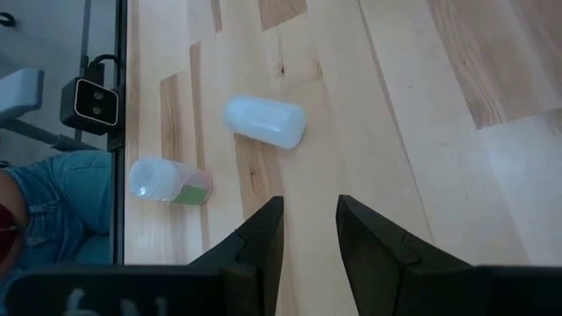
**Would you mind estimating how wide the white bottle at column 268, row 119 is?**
Somewhere near 3.1 centimetres.

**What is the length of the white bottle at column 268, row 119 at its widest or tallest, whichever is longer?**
6.5 centimetres end to end.

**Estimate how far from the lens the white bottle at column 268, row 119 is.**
Maybe 21.1 centimetres.

